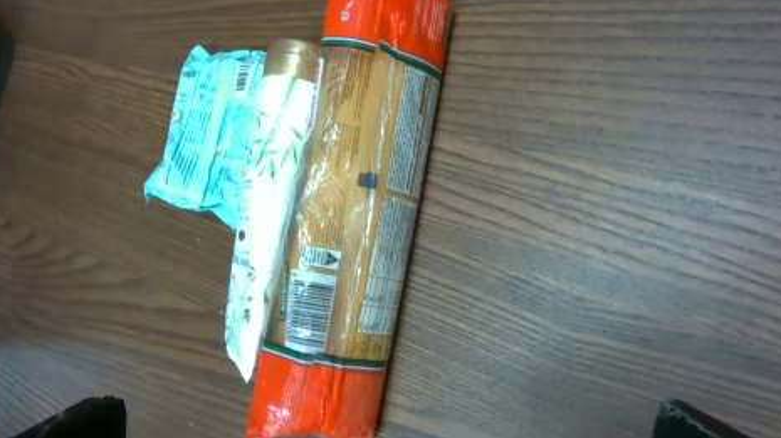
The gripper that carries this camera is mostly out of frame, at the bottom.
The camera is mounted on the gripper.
the teal packet near (195, 180) left or right of hand: left
forward gripper travel left to the teal packet near (195, 180): 285 millimetres
